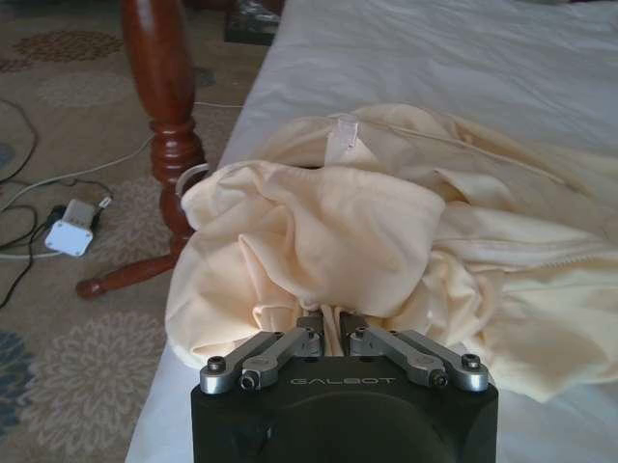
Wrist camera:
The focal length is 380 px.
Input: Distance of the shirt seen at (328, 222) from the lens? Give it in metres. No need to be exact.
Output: about 0.25 metres
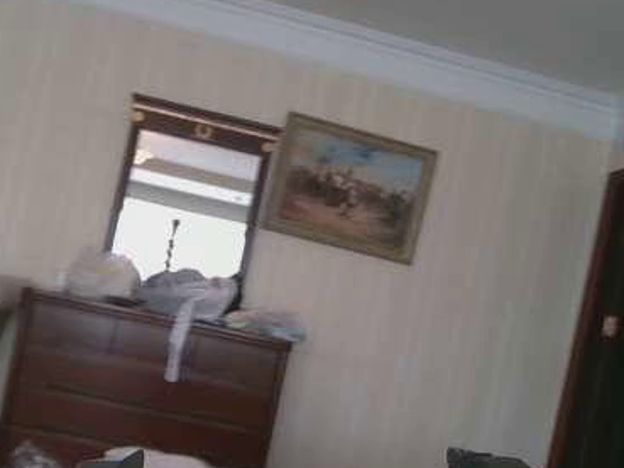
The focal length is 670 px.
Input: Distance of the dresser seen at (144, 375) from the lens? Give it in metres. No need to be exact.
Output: about 2.78 metres
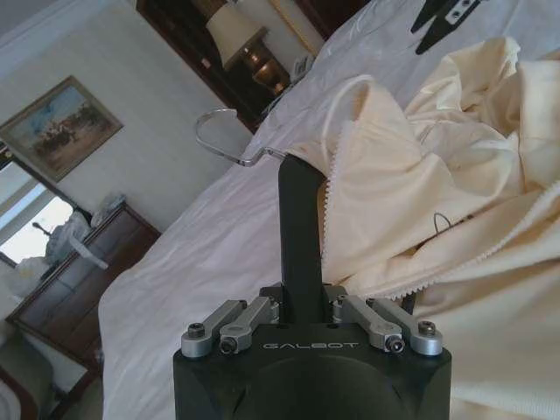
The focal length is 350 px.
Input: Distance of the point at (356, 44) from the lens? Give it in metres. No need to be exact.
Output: about 1.13 metres
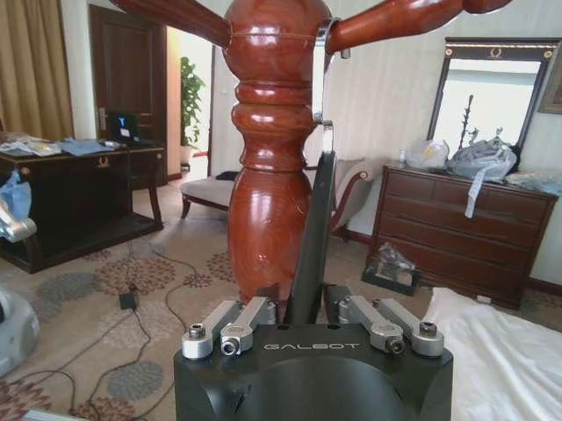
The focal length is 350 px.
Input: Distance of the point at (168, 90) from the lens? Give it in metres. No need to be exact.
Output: about 4.48 metres
